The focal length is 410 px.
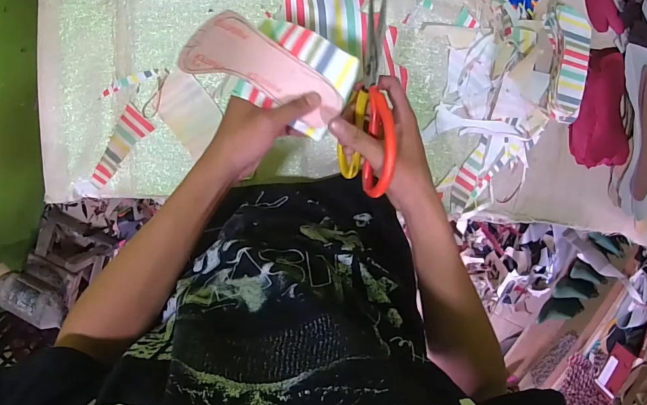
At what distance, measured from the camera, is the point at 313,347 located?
26.4 centimetres

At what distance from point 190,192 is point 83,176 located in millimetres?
327

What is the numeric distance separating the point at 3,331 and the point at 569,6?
5.651ft

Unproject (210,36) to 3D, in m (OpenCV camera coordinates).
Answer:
(-0.100, -0.157, 0.345)

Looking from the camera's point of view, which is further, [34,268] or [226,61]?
[34,268]

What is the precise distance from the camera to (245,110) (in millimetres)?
376

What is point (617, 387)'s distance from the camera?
79.9cm

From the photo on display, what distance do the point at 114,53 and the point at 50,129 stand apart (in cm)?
16.6

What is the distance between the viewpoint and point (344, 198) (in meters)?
0.52

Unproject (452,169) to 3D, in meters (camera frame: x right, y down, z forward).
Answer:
(0.202, -0.052, 0.609)

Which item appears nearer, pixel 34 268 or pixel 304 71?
pixel 304 71

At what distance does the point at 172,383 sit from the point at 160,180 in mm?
432

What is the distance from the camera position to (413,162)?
1.295 feet

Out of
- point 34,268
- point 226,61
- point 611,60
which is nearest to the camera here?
point 226,61

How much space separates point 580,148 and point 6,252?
1.76m

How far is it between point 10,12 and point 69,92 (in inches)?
18.18

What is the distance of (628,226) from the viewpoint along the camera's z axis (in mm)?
651

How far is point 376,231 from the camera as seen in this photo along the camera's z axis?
0.47 m

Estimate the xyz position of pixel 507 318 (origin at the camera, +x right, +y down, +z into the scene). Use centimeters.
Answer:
(79.8, 47.3, 155.2)

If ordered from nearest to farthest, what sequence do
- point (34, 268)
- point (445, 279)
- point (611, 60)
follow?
point (445, 279) < point (611, 60) < point (34, 268)

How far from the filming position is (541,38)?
52.7 centimetres

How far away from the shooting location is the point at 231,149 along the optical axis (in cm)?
37.4
